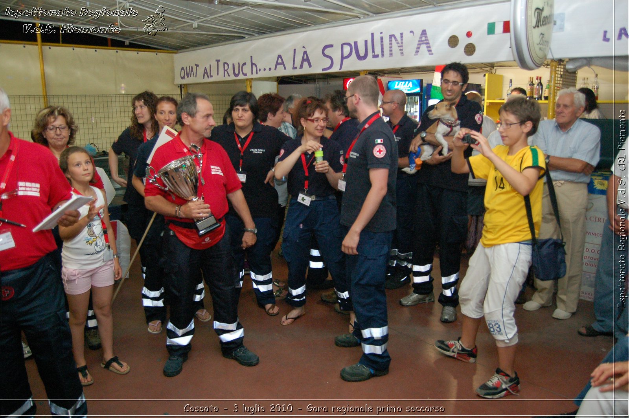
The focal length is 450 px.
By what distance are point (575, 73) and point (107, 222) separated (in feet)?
14.0

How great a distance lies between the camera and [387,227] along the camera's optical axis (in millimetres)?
2783

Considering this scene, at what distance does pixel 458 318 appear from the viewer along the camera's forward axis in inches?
151

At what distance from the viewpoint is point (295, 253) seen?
3635 mm

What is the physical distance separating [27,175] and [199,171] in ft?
3.24

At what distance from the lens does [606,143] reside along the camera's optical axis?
4125 millimetres

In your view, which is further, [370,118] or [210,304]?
[210,304]

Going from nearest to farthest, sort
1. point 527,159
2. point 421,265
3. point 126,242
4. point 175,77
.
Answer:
point 527,159, point 421,265, point 126,242, point 175,77

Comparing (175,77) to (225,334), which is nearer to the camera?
(225,334)

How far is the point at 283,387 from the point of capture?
9.34 ft

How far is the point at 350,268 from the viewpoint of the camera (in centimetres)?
292

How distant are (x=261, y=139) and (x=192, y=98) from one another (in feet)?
3.23

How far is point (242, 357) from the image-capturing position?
312 centimetres

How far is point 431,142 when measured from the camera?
356 centimetres

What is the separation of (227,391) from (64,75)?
696cm

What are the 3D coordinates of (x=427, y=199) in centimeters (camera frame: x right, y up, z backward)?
(95, 8, -376)

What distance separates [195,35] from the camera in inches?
283

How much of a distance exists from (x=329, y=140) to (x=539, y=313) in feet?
7.95

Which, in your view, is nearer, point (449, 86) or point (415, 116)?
point (449, 86)

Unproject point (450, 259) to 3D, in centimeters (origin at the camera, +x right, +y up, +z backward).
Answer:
(110, -41, -362)

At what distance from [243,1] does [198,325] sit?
3.43 m

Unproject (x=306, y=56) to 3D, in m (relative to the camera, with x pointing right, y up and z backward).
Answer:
(-0.10, 1.97, -5.79)

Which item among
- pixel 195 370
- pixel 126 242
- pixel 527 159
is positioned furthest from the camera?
pixel 126 242
